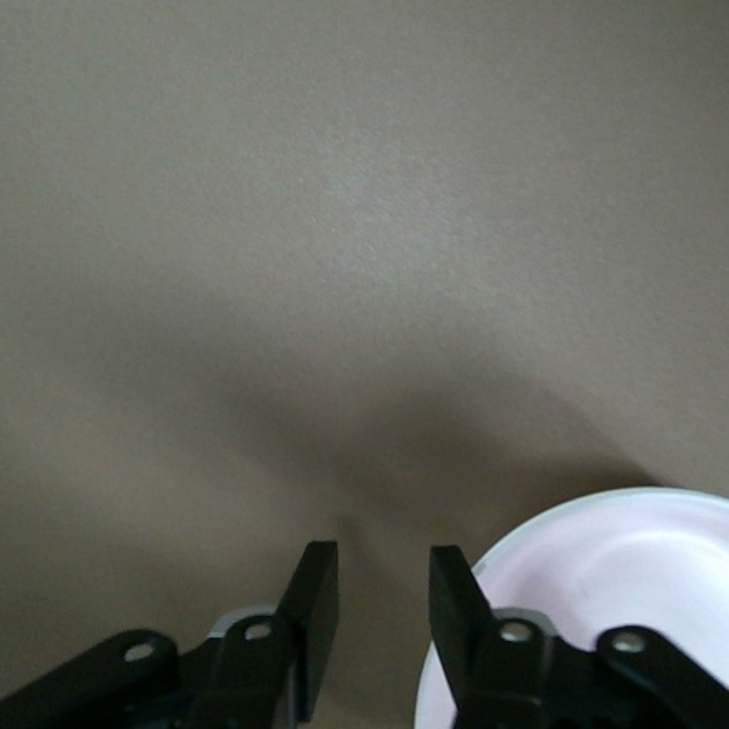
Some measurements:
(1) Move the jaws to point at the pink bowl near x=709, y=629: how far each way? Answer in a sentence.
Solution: To center the pink bowl near x=709, y=629 on the tool axis, the gripper moves 9.4cm right and 2.8cm down.
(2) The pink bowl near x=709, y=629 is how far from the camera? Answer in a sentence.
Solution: The pink bowl near x=709, y=629 lies at roughly 19.1cm from the camera.
